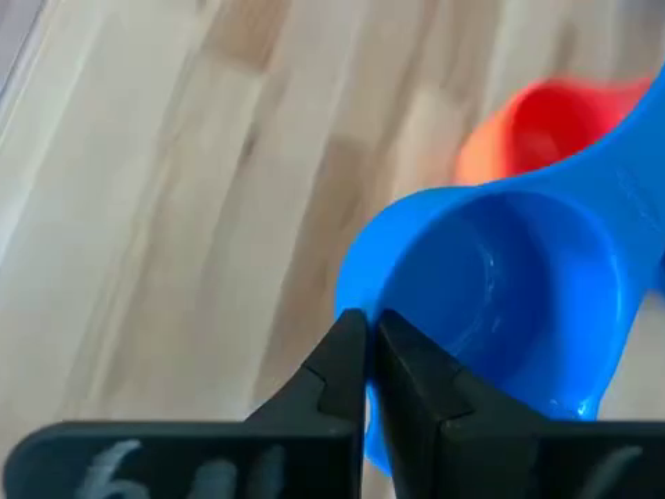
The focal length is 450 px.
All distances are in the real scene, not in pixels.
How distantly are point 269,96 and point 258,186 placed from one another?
0.053m

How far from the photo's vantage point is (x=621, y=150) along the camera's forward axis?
0.114 m

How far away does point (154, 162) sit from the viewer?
23.7 centimetres

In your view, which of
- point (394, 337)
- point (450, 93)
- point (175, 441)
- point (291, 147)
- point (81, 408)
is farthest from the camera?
point (450, 93)

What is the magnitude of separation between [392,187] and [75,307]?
0.181 meters

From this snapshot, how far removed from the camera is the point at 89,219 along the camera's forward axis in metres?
0.226

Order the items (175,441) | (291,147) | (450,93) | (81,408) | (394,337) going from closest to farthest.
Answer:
1. (175,441)
2. (394,337)
3. (81,408)
4. (291,147)
5. (450,93)

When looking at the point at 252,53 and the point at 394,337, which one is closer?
the point at 394,337

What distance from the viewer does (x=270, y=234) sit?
24.6 centimetres

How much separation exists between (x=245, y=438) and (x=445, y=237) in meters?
0.108

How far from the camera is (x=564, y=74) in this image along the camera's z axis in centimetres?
30.6

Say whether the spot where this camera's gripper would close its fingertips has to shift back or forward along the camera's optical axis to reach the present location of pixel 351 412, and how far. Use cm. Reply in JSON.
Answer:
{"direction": "back", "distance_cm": 5.0}

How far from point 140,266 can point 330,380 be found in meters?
0.187

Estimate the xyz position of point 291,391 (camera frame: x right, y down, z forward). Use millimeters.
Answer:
(-6, 21, 65)

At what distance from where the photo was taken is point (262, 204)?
0.247 meters

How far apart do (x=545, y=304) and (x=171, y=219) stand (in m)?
0.182

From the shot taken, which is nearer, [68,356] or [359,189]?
[68,356]

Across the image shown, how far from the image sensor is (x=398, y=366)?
78mm

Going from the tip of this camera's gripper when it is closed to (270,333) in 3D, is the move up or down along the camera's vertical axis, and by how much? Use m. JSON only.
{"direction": "down", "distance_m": 0.025}

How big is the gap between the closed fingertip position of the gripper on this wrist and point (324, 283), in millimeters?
140

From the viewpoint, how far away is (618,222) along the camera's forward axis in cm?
11.3

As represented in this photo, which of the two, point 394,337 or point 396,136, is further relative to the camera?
point 396,136

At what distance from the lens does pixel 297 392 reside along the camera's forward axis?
6.5 cm

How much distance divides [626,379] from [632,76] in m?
0.211

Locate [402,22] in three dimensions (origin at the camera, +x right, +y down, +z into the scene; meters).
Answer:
(0.044, -0.142, 0.282)

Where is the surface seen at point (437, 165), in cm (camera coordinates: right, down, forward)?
(6.4, -5.1, 27.4)

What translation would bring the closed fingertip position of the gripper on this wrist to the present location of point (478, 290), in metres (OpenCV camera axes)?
(0.036, -0.007, 0.031)
